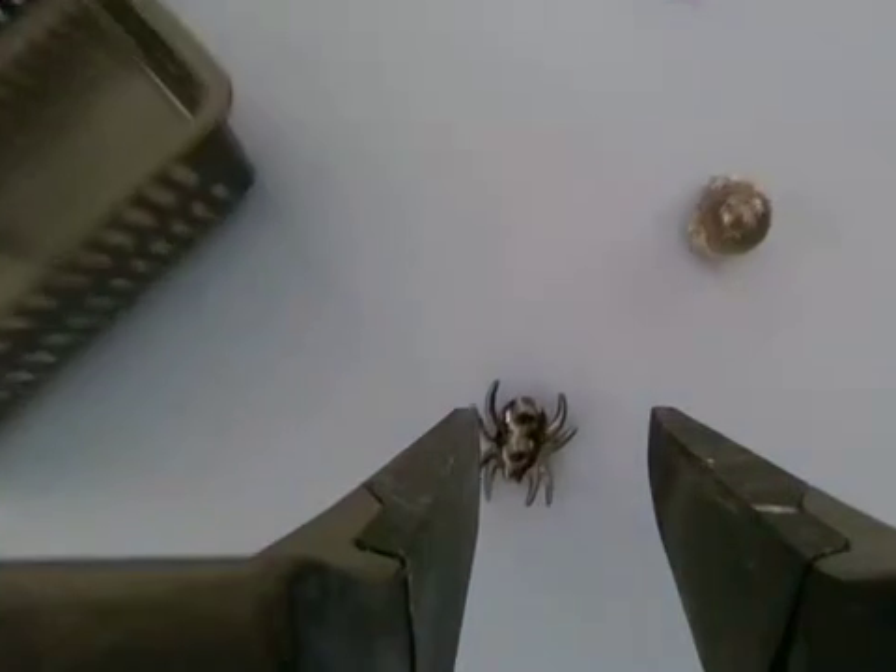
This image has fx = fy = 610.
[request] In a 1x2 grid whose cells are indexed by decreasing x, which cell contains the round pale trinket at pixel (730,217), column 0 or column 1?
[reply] Column 0
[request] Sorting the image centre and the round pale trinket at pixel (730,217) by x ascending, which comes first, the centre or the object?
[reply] The centre
